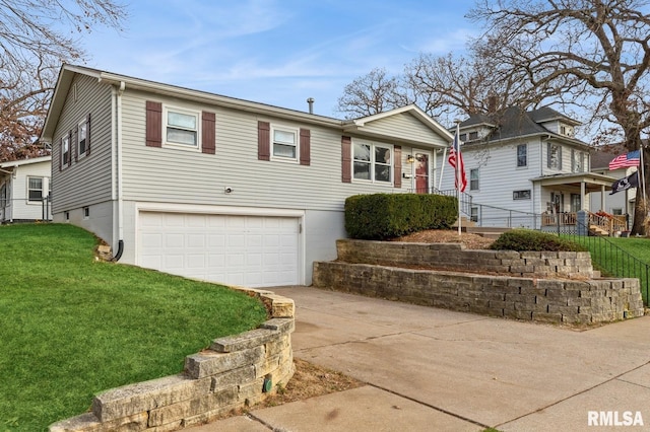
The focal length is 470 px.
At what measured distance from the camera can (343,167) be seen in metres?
14.1

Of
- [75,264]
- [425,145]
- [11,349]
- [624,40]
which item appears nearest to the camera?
[11,349]

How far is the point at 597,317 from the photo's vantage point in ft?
26.7

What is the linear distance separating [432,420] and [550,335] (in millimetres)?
4352

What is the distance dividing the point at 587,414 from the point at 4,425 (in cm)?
441

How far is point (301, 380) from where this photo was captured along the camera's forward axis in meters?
4.63

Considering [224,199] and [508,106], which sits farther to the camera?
[508,106]

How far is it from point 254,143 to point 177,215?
278 cm

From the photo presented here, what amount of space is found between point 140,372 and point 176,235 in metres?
7.48

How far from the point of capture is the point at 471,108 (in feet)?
107

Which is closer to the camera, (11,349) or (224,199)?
(11,349)

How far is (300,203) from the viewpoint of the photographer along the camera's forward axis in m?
13.1

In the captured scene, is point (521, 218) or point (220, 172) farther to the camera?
point (521, 218)

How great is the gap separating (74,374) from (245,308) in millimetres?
2104

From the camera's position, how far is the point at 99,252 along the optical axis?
30.9 ft

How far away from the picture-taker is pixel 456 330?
7480 mm

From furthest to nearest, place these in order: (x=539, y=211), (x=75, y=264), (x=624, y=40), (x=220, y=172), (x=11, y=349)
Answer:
(x=539, y=211) > (x=624, y=40) > (x=220, y=172) > (x=75, y=264) > (x=11, y=349)

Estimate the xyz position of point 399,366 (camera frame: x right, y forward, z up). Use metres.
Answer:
(0.85, 5.29, -1.71)

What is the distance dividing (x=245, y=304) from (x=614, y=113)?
66.2ft

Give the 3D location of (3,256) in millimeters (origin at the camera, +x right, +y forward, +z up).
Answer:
(-5371, 7781, -670)

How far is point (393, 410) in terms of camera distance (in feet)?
13.0

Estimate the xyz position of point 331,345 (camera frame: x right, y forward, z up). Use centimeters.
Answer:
(9, 622, -173)

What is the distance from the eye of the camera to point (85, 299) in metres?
5.33
